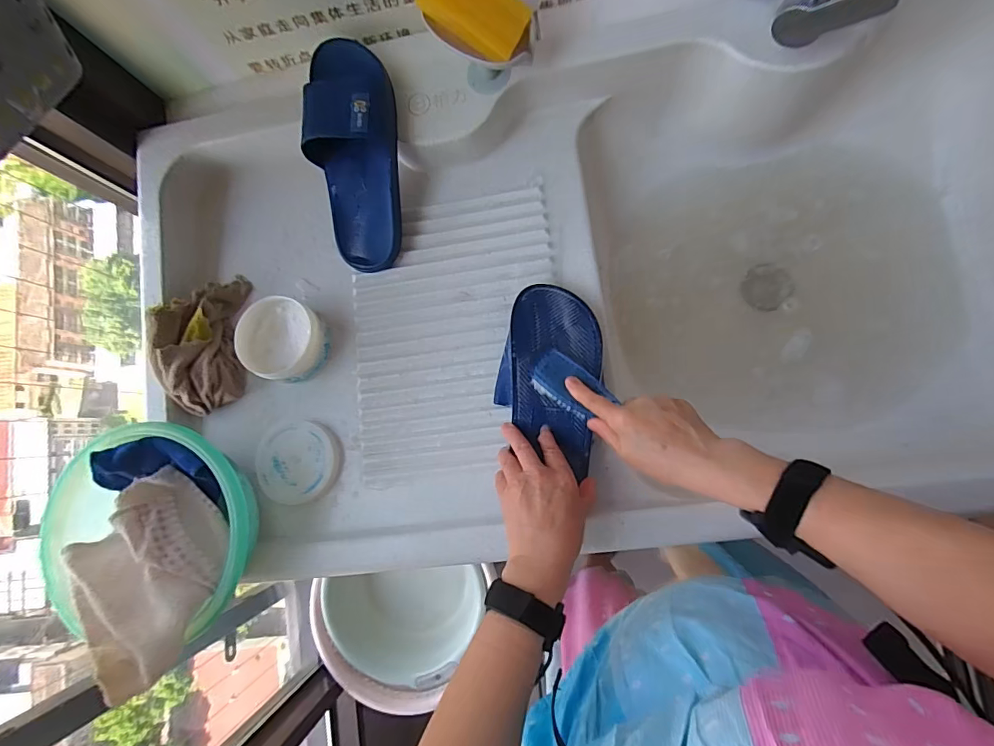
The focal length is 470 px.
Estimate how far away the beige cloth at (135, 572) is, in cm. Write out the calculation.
Edges: (87, 645), (220, 511)
Actual size across the view ≈ 18.3 cm
Size in pixels = √((220 - 87)² + (645 - 511)²) = 189 px
Distance from the camera = focal length · actual size / size in pixels = 470 · 18.3 / 189 = 45.5 cm
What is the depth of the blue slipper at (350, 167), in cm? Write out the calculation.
Edges: (346, 39), (356, 271)
Actual size across the view ≈ 27.8 cm
Size in pixels = √((356 - 346)² + (271 - 39)²) = 232 px
Distance from the camera = focal length · actual size / size in pixels = 470 · 27.8 / 232 = 56.3 cm
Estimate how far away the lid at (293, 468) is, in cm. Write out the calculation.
Edges: (254, 462), (342, 462)
Actual size across the view ≈ 10.2 cm
Size in pixels = 342 - 254 = 88 px
Distance from the camera = focal length · actual size / size in pixels = 470 · 10.2 / 88 = 54.5 cm
